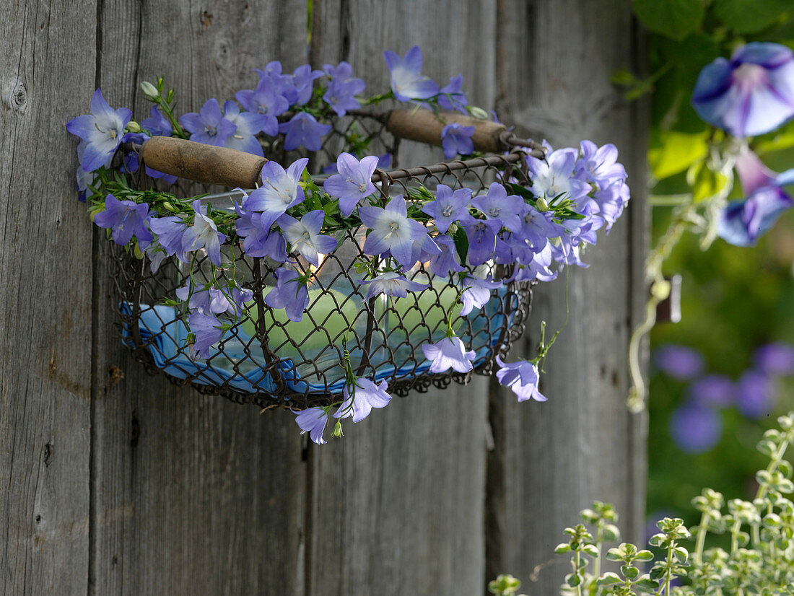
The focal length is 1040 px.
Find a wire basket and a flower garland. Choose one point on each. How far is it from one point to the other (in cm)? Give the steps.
Wire basket: at (333, 288), depth ≈ 54.8 cm
Flower garland: at (344, 206), depth ≈ 51.7 cm
Offset in the image plane ≈ 4.1 cm
Depth offset = 54.8 − 51.7 = 3.1 cm
Total distance = √(offset in the image plane² + depth offset²) = √(4.1² + 3.1²) = 5.1 cm
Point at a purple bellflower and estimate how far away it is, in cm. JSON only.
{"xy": [99, 132], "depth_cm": 60.4}
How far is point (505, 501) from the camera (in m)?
0.896
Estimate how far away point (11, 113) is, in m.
0.609
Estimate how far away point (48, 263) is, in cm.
63.0
